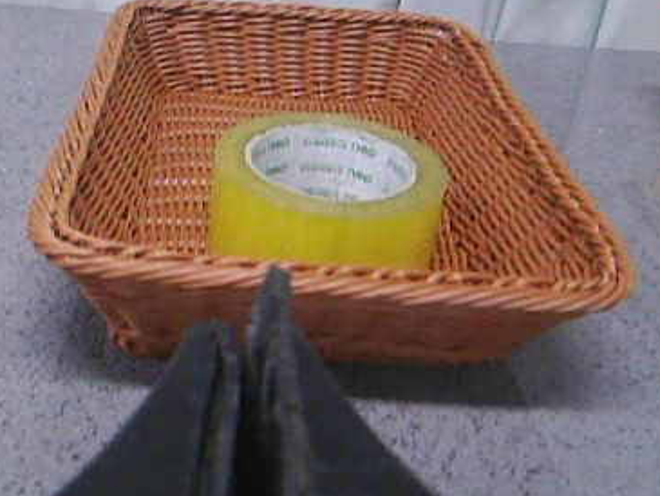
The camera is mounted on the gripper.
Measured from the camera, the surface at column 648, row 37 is 0.840 m away.
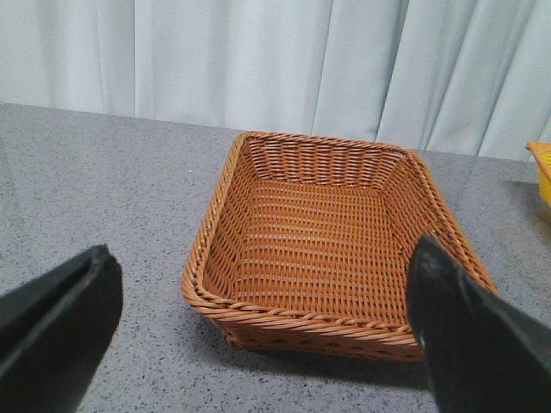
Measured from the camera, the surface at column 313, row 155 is 0.569 m away.
